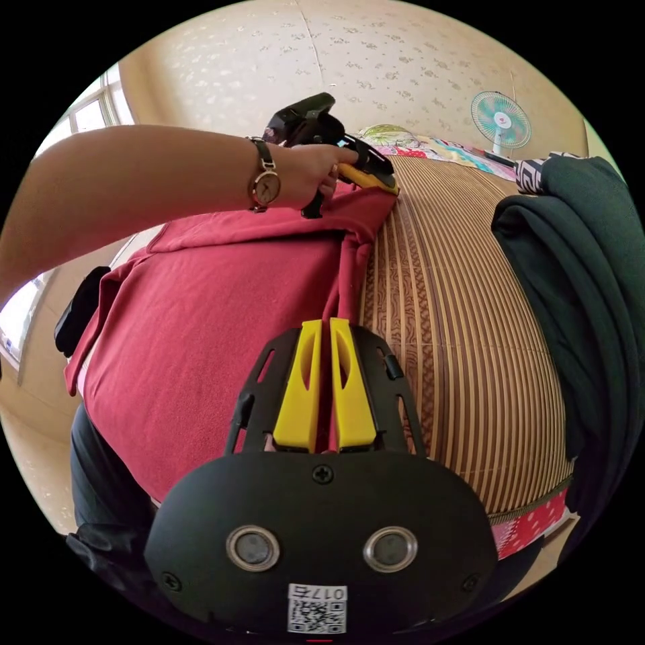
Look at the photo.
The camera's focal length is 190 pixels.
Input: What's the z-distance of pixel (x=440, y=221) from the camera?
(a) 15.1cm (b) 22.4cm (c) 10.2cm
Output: b
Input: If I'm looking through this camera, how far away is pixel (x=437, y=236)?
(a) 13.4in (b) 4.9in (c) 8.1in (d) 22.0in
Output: c
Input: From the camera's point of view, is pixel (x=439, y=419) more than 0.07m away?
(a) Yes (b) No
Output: a
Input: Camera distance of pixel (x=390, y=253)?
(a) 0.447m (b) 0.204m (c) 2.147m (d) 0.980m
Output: b
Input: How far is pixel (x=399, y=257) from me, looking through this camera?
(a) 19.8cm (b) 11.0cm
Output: a
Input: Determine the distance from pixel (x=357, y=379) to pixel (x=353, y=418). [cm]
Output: 1.9cm
